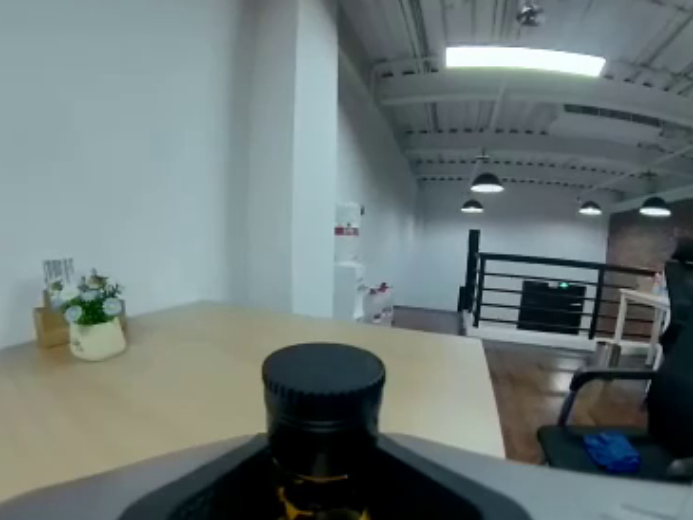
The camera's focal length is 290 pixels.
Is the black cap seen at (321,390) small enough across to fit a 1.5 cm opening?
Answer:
No.
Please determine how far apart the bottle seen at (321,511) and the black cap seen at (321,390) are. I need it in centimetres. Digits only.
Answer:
5.1
